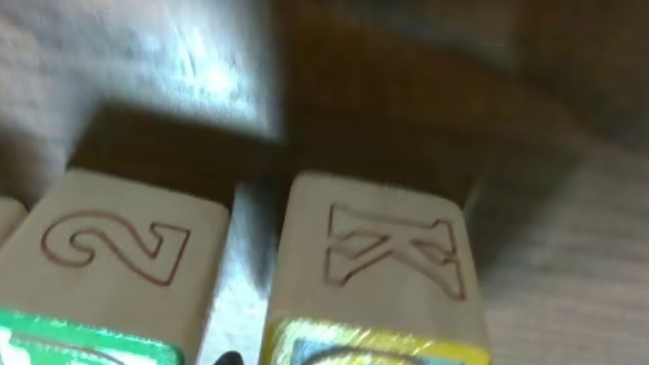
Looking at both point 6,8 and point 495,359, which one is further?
point 495,359

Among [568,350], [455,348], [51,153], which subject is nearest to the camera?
[455,348]

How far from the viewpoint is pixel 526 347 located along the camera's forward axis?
10.9 centimetres

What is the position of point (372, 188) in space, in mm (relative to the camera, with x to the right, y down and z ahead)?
(8, 1, 84)

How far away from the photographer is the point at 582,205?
8.5 cm

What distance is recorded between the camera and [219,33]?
0.071 m

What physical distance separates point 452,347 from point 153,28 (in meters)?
0.060

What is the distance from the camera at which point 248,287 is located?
0.103m

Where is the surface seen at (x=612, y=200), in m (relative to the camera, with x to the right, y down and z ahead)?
(0.049, 0.003, 0.084)

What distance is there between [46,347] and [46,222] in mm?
19

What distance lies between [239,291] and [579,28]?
0.254 ft

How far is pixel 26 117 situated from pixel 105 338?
0.131 ft

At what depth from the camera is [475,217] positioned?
0.088m

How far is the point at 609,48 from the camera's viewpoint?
6.9 cm

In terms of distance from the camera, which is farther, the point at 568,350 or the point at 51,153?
the point at 568,350

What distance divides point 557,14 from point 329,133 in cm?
3.6

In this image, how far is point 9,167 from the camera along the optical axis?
0.289 ft

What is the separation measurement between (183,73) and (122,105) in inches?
0.48

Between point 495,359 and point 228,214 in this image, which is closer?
point 228,214

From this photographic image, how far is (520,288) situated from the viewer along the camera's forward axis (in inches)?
3.87

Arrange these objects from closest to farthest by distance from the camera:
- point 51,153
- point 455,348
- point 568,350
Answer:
1. point 455,348
2. point 51,153
3. point 568,350

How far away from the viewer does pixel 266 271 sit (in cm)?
10.0

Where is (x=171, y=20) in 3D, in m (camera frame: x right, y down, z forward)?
(-0.021, -0.023, 0.071)
